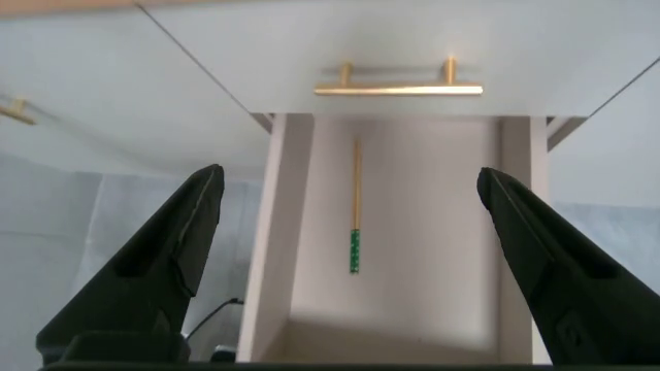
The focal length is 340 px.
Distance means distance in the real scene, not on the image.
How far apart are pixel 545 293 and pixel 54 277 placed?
4.347 ft

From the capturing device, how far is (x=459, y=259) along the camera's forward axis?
0.53 metres

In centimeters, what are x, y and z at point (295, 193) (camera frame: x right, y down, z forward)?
(-5.5, 1.3, 56.3)

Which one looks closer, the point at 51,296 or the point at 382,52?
the point at 382,52

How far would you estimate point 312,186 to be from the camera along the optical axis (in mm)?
609

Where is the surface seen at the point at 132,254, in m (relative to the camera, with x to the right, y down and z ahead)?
(-0.047, 0.016, 0.080)

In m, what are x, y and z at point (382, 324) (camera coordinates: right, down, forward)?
(0.084, 0.217, 0.527)

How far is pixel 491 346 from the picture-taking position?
19.09 inches

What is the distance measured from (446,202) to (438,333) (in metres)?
0.20

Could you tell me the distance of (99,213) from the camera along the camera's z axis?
112.8 centimetres

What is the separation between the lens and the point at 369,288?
1.793 feet

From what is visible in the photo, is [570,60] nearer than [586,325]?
No

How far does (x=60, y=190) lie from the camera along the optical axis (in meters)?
1.01

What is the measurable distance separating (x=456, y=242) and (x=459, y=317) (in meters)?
0.11

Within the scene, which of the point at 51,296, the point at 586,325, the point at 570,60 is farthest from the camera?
the point at 51,296

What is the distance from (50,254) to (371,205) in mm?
1024

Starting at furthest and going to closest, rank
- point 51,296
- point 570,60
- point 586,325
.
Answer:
point 51,296, point 570,60, point 586,325

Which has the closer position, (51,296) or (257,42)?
(257,42)

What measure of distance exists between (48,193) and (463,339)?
115.3 centimetres

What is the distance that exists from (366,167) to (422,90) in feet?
0.96

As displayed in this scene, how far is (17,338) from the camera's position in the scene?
0.96 meters

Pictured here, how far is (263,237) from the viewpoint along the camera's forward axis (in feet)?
1.56

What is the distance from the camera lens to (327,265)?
57.4 centimetres
